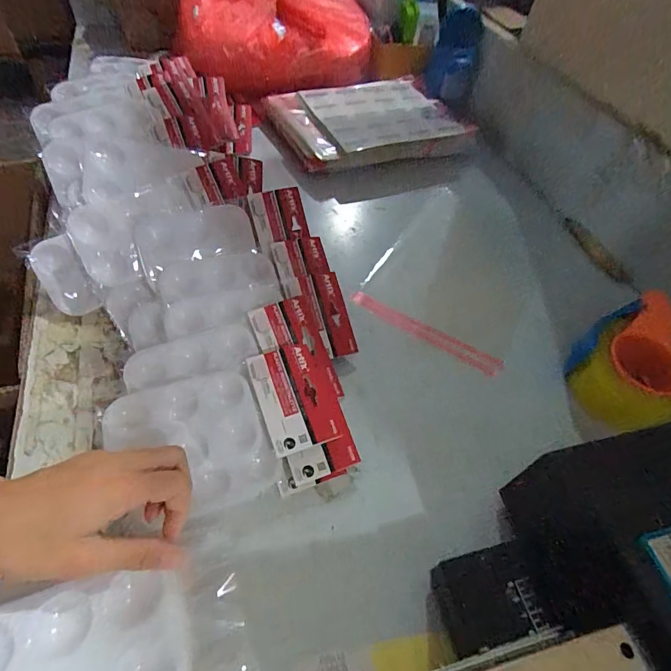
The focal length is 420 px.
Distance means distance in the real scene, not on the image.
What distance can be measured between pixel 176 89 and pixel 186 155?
174 millimetres

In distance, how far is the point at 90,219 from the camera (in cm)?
43.6

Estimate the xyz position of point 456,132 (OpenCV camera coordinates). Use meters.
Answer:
(0.204, -0.342, 0.703)

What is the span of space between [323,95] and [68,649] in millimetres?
798

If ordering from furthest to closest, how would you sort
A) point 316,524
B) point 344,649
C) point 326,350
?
point 326,350, point 316,524, point 344,649

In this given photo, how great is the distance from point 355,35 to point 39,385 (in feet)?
2.500

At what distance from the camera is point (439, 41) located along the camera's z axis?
0.806 meters

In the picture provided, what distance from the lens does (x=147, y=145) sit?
1.581 ft

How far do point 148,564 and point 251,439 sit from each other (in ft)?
0.418

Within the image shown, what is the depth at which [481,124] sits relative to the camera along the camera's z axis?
0.722 metres

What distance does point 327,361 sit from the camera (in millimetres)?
441

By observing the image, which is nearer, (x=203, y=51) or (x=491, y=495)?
(x=491, y=495)

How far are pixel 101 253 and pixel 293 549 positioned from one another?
0.358 meters

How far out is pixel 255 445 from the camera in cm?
36.7

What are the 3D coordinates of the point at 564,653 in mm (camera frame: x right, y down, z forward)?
(130, 181, 237)

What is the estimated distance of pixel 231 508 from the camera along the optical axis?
0.352m

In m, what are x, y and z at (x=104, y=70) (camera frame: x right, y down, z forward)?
(-0.360, -0.414, 0.652)

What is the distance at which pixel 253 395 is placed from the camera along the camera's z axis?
389mm

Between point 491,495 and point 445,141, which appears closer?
point 491,495

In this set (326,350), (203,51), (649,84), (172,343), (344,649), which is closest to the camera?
(344,649)

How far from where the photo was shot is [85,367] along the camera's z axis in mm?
437

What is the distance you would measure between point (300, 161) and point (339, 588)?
23.76 inches

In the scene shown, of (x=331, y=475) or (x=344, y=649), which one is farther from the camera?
(x=331, y=475)
